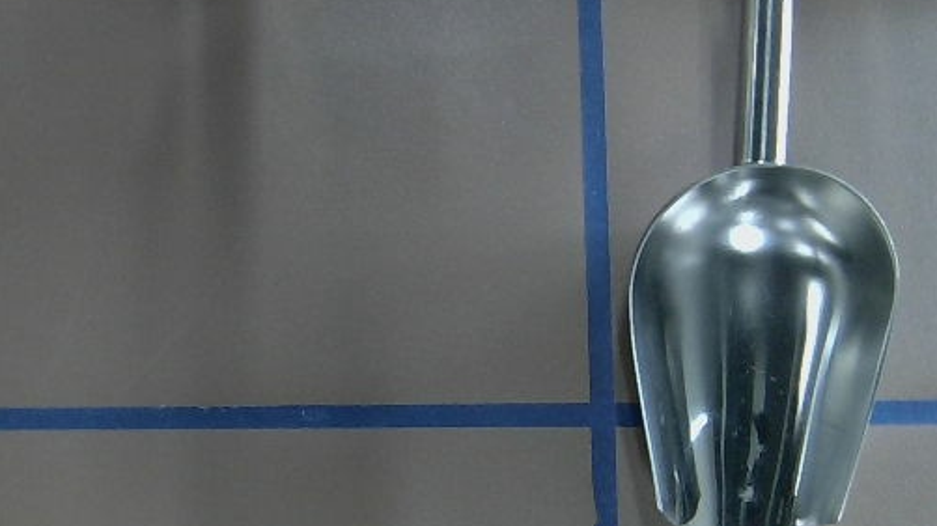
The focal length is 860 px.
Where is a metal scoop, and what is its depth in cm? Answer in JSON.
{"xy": [764, 353], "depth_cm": 32.8}
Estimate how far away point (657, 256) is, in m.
0.328
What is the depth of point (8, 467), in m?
0.383
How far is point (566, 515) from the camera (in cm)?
36.1
